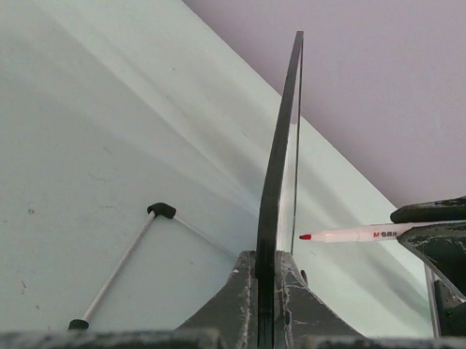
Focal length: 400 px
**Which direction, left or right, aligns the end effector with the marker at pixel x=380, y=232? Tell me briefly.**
Hmm, right.

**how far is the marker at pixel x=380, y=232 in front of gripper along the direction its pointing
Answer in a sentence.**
I'd say 0.065 metres.

